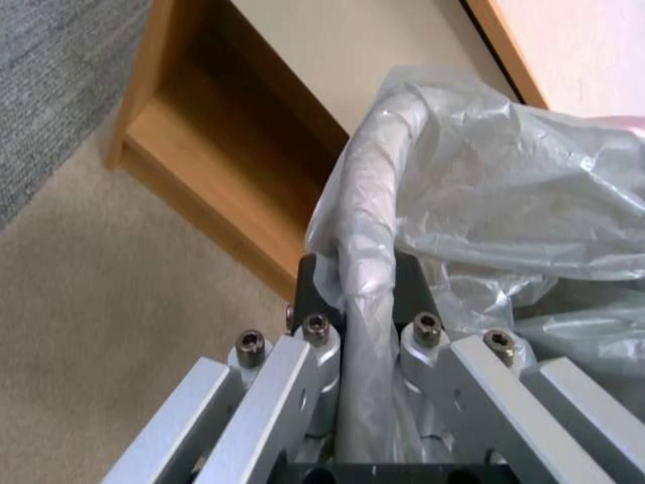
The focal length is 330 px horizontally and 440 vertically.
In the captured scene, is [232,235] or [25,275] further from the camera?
[232,235]

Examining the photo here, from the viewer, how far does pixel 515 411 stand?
62 mm

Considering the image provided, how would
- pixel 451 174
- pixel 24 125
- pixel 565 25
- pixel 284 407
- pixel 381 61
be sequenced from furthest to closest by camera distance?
pixel 565 25 > pixel 24 125 > pixel 381 61 > pixel 451 174 > pixel 284 407

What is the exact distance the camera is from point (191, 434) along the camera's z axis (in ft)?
0.229

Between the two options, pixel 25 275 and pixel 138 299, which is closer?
pixel 25 275

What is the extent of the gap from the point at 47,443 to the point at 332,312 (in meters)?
0.372

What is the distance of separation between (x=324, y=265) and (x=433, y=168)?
0.053 metres

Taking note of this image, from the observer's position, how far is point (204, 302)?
0.484 metres

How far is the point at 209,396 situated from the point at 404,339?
0.170ft

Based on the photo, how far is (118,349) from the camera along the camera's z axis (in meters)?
0.389

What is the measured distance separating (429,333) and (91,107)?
0.560 meters

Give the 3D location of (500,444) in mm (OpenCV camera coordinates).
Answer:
(35, 30, 64)

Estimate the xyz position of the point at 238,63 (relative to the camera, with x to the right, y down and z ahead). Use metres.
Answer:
(-0.160, -0.254, 0.624)

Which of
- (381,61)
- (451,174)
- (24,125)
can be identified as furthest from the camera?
(24,125)

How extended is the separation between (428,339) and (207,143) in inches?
19.10

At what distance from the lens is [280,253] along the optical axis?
53.0 cm

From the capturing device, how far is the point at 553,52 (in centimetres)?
60.6

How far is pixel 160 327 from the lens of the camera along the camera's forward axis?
1.412ft

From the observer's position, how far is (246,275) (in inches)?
21.66

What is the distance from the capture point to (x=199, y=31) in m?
0.547

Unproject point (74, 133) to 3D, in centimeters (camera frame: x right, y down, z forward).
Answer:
(-34.0, -11.1, 44.6)

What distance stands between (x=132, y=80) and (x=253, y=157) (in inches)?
8.49

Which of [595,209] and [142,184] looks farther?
[142,184]
